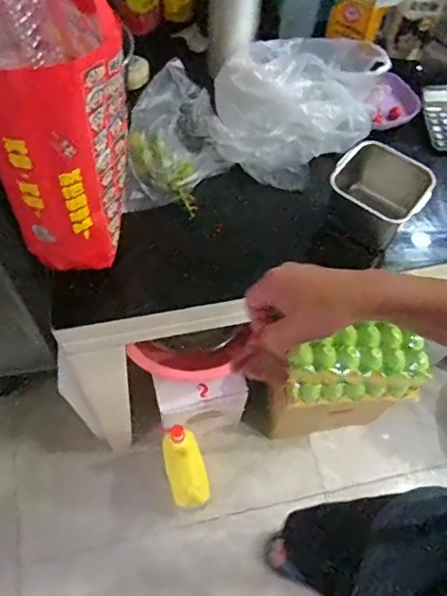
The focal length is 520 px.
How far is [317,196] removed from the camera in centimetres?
93.8

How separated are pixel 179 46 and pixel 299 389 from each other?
79.3 centimetres

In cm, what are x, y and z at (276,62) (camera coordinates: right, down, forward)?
(9.4, -42.6, 92.7)

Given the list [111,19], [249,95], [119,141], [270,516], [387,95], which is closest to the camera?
[111,19]

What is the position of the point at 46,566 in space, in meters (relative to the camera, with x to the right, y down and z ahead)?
(-0.459, 0.693, 1.373)

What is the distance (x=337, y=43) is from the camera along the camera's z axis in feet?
3.174

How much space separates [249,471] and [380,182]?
87.4 cm

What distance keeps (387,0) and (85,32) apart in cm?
64.7

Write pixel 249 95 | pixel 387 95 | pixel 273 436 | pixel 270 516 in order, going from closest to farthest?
pixel 249 95, pixel 387 95, pixel 270 516, pixel 273 436

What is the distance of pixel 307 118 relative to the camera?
878 mm

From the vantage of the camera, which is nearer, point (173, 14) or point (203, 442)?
point (173, 14)

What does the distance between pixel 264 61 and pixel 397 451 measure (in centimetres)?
113.5

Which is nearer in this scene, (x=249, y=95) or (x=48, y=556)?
(x=249, y=95)

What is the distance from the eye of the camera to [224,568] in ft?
4.496

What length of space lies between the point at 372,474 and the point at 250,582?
42.5cm

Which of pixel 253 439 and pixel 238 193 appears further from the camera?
pixel 253 439

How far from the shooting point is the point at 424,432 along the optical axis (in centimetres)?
154.9

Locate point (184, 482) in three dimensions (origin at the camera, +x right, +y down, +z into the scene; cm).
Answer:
(-8.8, 41.0, 118.3)

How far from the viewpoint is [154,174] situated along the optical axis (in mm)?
868

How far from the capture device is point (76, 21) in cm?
66.3

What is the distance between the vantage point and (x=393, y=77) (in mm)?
1009

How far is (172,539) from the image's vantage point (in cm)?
141.4

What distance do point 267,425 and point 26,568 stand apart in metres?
0.731
